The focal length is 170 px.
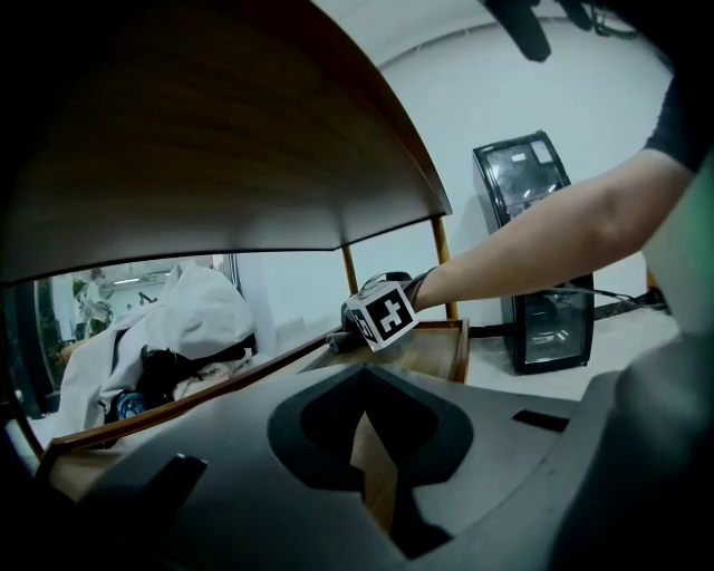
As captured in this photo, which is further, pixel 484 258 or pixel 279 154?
pixel 484 258

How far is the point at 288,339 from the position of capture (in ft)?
1.47

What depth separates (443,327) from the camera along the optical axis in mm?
309

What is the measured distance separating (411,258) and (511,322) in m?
0.83

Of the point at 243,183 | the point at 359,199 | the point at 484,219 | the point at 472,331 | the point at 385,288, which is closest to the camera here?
the point at 243,183

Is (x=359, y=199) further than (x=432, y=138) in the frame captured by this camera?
No

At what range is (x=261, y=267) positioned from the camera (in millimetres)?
420

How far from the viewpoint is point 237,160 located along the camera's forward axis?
6.7cm

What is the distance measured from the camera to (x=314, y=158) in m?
0.09

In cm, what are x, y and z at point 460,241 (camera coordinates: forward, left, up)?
(100.1, -65.8, 27.8)

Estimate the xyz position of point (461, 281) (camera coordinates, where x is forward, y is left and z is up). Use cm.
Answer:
(19.7, -12.9, 0.2)

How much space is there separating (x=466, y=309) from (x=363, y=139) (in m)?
1.25

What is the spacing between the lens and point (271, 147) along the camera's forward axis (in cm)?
6.8

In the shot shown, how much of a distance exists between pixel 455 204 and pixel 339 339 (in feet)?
3.68

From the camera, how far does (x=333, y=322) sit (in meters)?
0.60

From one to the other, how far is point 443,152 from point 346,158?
4.334 feet

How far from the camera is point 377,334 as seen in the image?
0.669ft

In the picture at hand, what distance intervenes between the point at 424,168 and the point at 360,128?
0.233ft

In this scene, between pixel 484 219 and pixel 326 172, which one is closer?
pixel 326 172

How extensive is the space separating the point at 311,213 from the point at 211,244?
0.14 metres

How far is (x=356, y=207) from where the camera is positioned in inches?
7.25

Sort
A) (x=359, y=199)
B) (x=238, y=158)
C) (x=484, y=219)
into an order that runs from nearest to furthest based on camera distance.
(x=238, y=158) < (x=359, y=199) < (x=484, y=219)

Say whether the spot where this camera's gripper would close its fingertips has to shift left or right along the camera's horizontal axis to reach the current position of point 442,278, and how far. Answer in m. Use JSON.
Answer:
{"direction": "right", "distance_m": 0.103}

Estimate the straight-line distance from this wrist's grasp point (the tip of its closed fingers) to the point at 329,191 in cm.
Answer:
13.9

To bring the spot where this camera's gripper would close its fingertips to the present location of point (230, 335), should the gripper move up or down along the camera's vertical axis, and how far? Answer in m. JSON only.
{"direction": "down", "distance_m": 0.065}

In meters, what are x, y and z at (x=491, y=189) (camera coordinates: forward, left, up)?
(0.561, -0.565, 0.408)

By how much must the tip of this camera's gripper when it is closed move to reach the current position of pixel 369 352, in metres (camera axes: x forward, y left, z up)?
(0.196, -0.010, -0.079)
